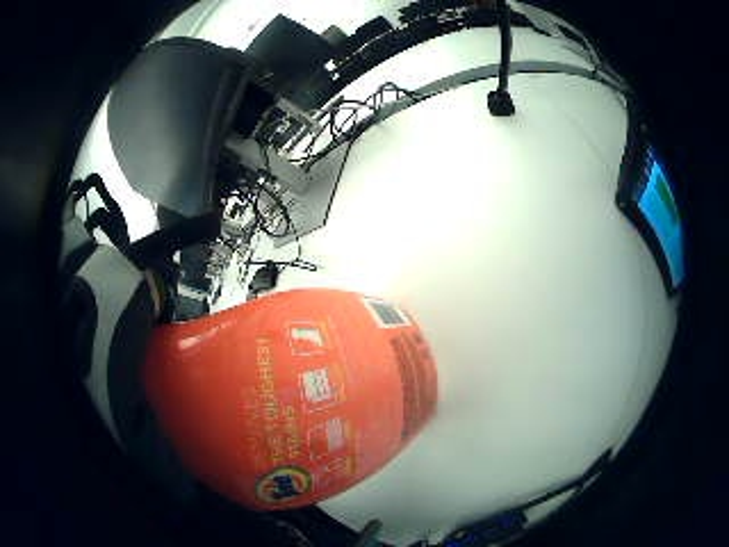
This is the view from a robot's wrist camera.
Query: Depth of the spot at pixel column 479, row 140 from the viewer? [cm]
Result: 15.0 centimeters
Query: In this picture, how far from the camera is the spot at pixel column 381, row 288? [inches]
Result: 6.9 inches
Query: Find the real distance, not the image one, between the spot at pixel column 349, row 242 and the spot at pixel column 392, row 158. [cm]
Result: 14.7 centimeters
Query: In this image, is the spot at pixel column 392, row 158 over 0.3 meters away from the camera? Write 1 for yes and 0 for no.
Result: 0
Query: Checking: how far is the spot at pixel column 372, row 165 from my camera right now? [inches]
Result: 10.3 inches
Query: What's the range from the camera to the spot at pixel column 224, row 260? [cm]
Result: 76.8 centimeters
